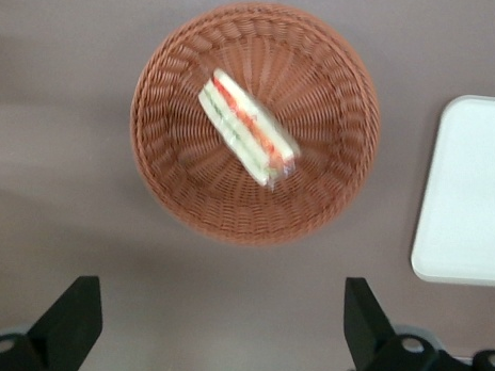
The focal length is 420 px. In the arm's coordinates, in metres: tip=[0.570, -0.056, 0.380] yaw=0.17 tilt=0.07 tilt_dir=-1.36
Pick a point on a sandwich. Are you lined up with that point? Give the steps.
Sandwich: pixel (249, 127)
Where the gripper would land: (243, 135)
Gap right in the image ≈ 0.006 m
Gap up in the image ≈ 0.008 m
Image right, in the arm's axes = (cos(yaw), sin(yaw)) = (cos(0.17), sin(0.17)) = (0.986, 0.169)
Image up, in the arm's axes = (-sin(yaw), cos(yaw)) = (-0.169, 0.986)
Move = gap right × image right + gap up × image up = 0.006 × (0.986, 0.169) + 0.008 × (-0.169, 0.986) = (0.005, 0.009) m
New position = tip + move = (0.570, -0.056) + (0.005, 0.009) = (0.575, -0.047) m
Distance to move = √(0.005² + 0.009²) = 0.010 m
Lined up (within 0.02 m)? 0.010 < 0.02, so yes
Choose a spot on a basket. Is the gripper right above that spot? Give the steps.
Basket: pixel (170, 178)
Where the gripper would land: (243, 135)
Gap right in the image ≈ -0.096 m
Gap up in the image ≈ -0.070 m
Image right, in the arm's axes = (cos(yaw), sin(yaw)) = (cos(0.17), sin(0.17)) = (0.986, 0.169)
Image up, in the arm's axes = (-sin(yaw), cos(yaw)) = (-0.169, 0.986)
Move = gap right × image right + gap up × image up = -0.096 × (0.986, 0.169) + (-0.070) × (-0.169, 0.986) = (-0.083, -0.085) m
New position = tip + move = (0.570, -0.056) + (-0.083, -0.085) = (0.487, -0.141) m
Distance to move = √((-0.083)² + (-0.085)²) = 0.119 m
Lined up (within 0.02 m)? 0.119 ≥ 0.02, so no
